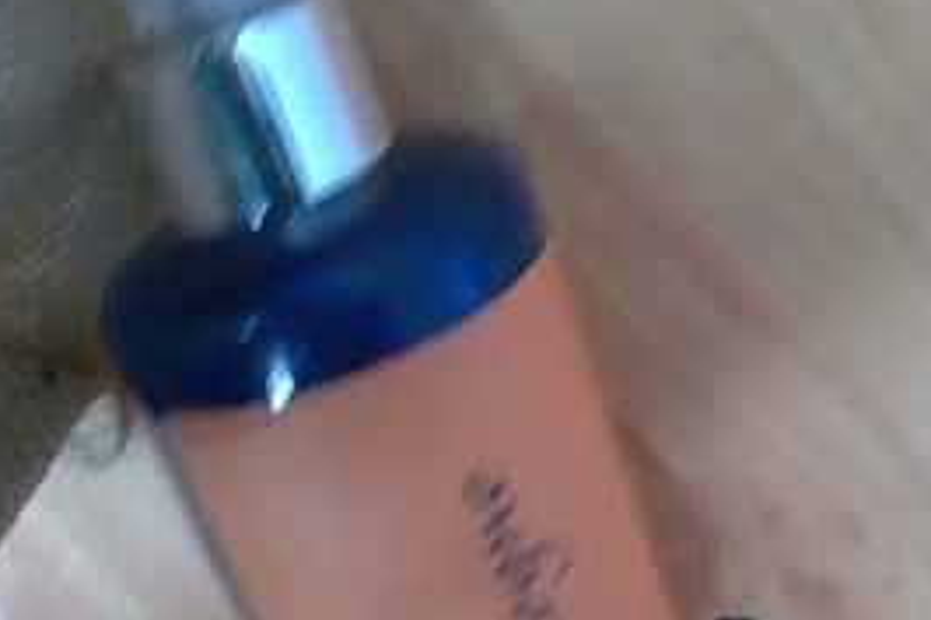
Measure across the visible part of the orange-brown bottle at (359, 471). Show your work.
True span ≈ 5.0 cm
Edges: (204, 528), (596, 385)
Span in pixels = √((596 − 204)² + (528 − 385)²) = 417 px
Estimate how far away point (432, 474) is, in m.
0.154
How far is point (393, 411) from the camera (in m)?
0.150
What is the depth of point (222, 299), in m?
0.149
